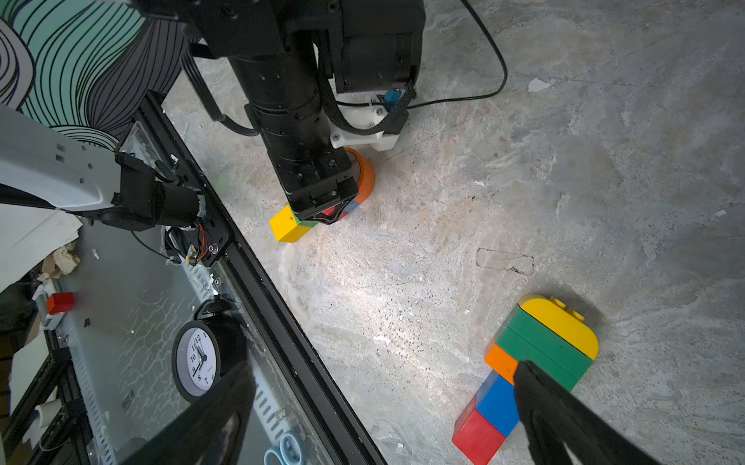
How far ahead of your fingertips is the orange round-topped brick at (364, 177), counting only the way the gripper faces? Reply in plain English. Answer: Close to 24.7 centimeters.
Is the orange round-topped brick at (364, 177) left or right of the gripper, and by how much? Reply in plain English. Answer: Looks like 2.0 centimeters left.
